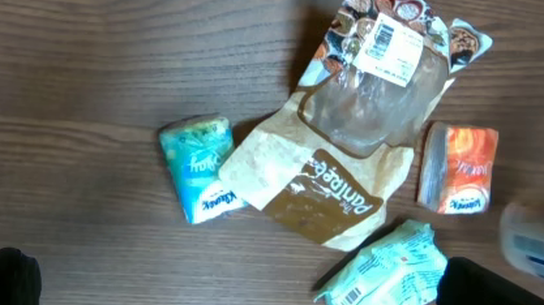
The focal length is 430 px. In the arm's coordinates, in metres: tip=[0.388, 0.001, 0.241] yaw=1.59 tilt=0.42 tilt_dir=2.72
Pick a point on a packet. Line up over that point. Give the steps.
Packet: pixel (316, 168)
Going straight down, the gripper lands at: (177, 148)
Error right in the image ≈ 0.099 m
Error up in the image ≈ -0.013 m
Image right, in the arm's axes = (cos(yaw), sin(yaw)) = (cos(1.59), sin(1.59)) = (-0.019, 1.000)
Image up, in the arm's axes = (-sin(yaw), cos(yaw)) = (-1.000, -0.019)
Move = error right × image right + error up × image up = 0.099 × (-0.019, 1.000) + (-0.013) × (-1.000, -0.019) = (0.011, 0.099) m
New position = tip + move = (0.388, 0.001) + (0.011, 0.099) = (0.399, 0.100) m
Length of the move = √(0.011² + 0.099²) = 0.100 m
Lined up already (within 0.02 m)? 0.100 ≥ 0.02, so no
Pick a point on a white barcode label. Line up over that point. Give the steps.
White barcode label: pixel (388, 56)
Going straight down, the gripper lands at: (177, 148)
Error right in the image ≈ 0.145 m
Error up in the image ≈ 0.067 m
Image right, in the arm's axes = (cos(yaw), sin(yaw)) = (cos(1.59), sin(1.59)) = (-0.019, 1.000)
Image up, in the arm's axes = (-sin(yaw), cos(yaw)) = (-1.000, -0.019)
Move = error right × image right + error up × image up = 0.145 × (-0.019, 1.000) + 0.067 × (-1.000, -0.019) = (-0.070, 0.144) m
New position = tip + move = (0.388, 0.001) + (-0.070, 0.144) = (0.318, 0.145) m
Length of the move = √((-0.070)² + 0.144²) = 0.160 m
Lined up already (within 0.02 m)? 0.160 ≥ 0.02, so no
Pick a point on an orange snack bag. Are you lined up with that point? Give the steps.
Orange snack bag: pixel (461, 147)
Going straight down, the gripper lands at: (177, 148)
Error right in the image ≈ 0.234 m
Error up in the image ≈ -0.003 m
Image right, in the arm's axes = (cos(yaw), sin(yaw)) = (cos(1.59), sin(1.59)) = (-0.019, 1.000)
Image up, in the arm's axes = (-sin(yaw), cos(yaw)) = (-1.000, -0.019)
Move = error right × image right + error up × image up = 0.234 × (-0.019, 1.000) + (-0.003) × (-1.000, -0.019) = (-0.001, 0.234) m
New position = tip + move = (0.388, 0.001) + (-0.001, 0.234) = (0.387, 0.235) m
Length of the move = √((-0.001)² + 0.234²) = 0.234 m
Lined up (within 0.02 m)? 0.234 ≥ 0.02, so no
